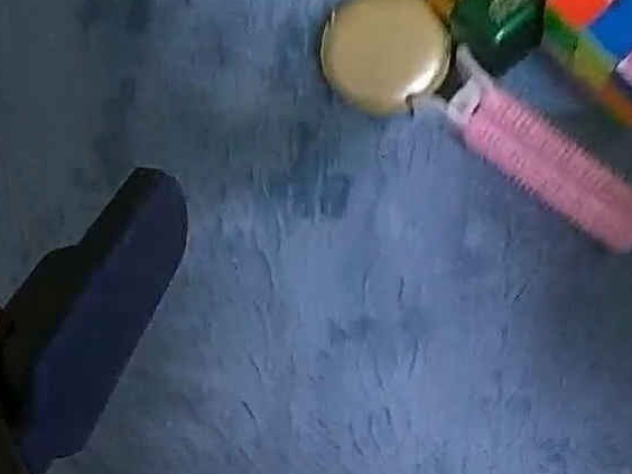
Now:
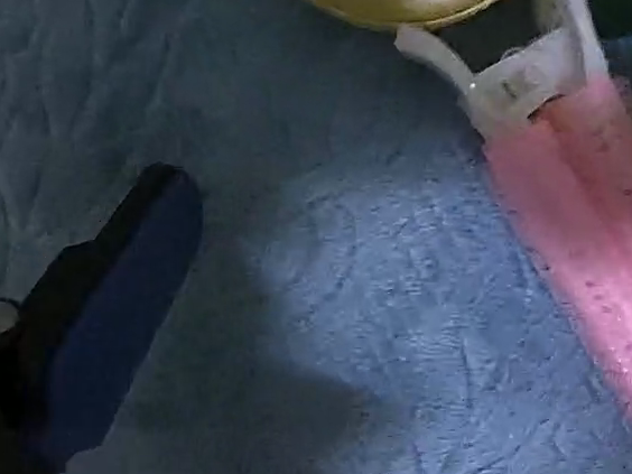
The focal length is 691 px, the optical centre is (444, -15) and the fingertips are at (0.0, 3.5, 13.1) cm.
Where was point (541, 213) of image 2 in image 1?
[495, 153]
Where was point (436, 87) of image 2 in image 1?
[433, 119]
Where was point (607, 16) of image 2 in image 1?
[488, 67]
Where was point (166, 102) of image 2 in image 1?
[324, 177]
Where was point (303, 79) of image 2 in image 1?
[380, 142]
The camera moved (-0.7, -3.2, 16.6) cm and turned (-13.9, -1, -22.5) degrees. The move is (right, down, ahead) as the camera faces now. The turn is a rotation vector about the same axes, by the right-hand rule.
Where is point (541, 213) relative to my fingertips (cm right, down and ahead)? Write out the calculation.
In image 1: (495, 153)
Lens distortion: small
Without the rotation = (495, 153) rotated by (13.9, 1, 22.5) degrees = (471, -5)
Disparity in y = -5 - 213 = -218 px
Pixels from centre = -5 - (-15) = 10 px
Depth = (focal length * move down - pixels from centre * move ahead) / disparity = (691 * (-3.2) - 10 * 16.6) / (-218) = (-2211.2 - 166) / (-218) = -2377.2 / (-218) = 10.9 cm
Right of the camera ~ 1.6 cm
Down from the camera ~ 3.8 cm
Offset = (right, down, depth) - fingertips = (1.6, 3.8, 10.9) - (0.0, 3.5, 13.1) = (1.6, 0.3, -2.2) cm
Between the fingers? yes
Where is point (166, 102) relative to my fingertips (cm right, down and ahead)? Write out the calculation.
In image 1: (324, 177)
Lens distortion: large, but it has little effect on this depth
Without the rotation = (324, 177) rotated by (13.9, 1, 22.5) degrees = (309, -47)
Disparity in y = -47 - 102 = -149 px
Pixels from centre = -47 - (-15) = -32 px
Depth = (focal length * move down - pixels from centre * move ahead) / disparity = (691 * (-3.2) - (-32) * 16.6) / (-149) = (-2211.2 - (-531.2)) / (-149) = -1680 / (-149) = 11.3 cm
Right of the camera ~ -4.9 cm
Down from the camera ~ 2.0 cm
Offset = (right, down, depth) - fingertips = (-4.9, 2.0, 11.3) - (0.0, 3.5, 13.1) = (-4.9, -1.5, -1.8) cm
Between the fingers? maybe
